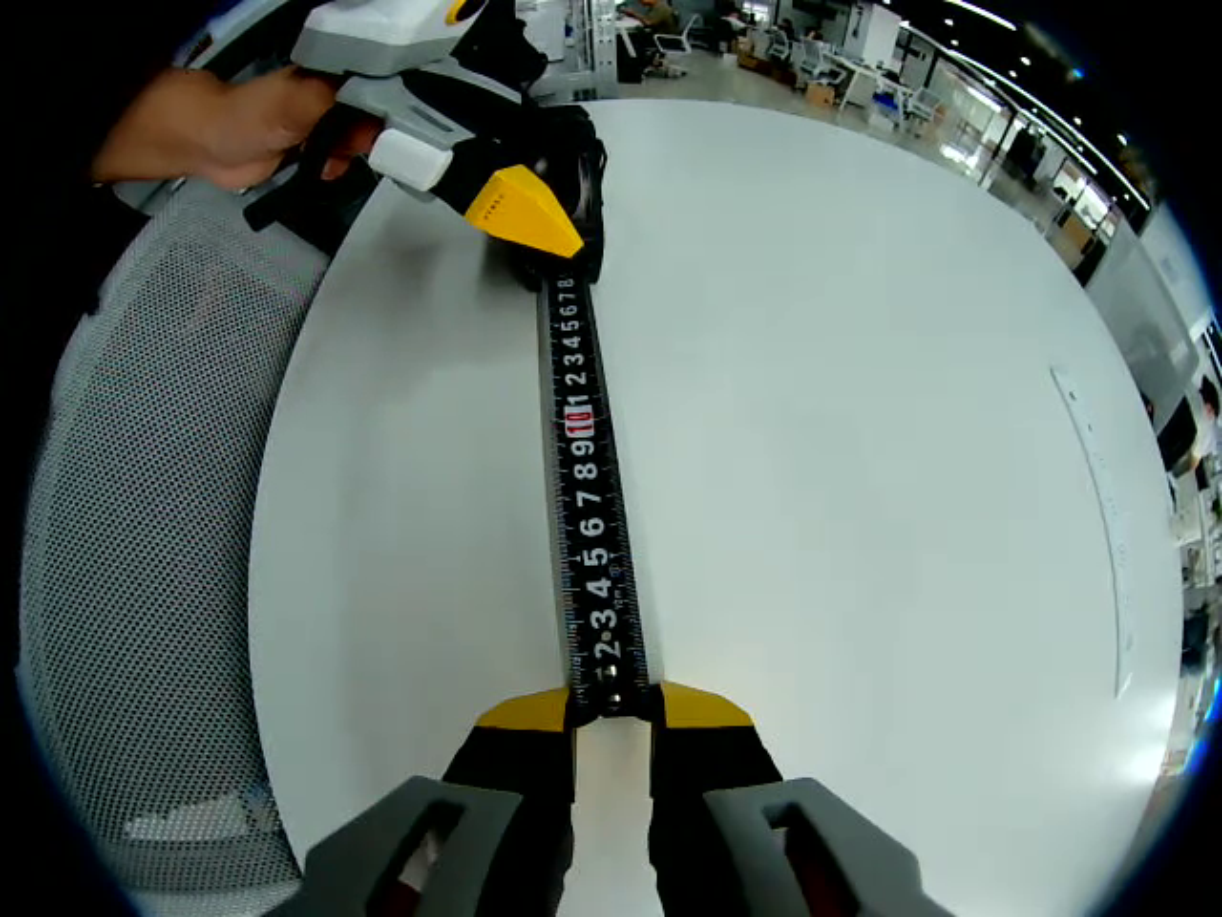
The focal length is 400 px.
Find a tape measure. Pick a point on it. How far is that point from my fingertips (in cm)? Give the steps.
Where the fingertips would meet: at (628, 669), depth ≈ 12.5 cm
Tape measure: at (596, 583), depth ≈ 11.8 cm
Forward = object depth - fingertip depth = 11.8 - 12.5 = -0.7 cm
Right of the fingertips ≈ -1.0 cm
Down from the fingertips ≈ -3.2 cm
Total distance = √(forward² + right² + down²) = √((-0.7)² + (-1.0)² + (-3.2)²) = 3.4 cm
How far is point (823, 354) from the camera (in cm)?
16.3
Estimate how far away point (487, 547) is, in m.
0.140
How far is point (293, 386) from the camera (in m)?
0.171
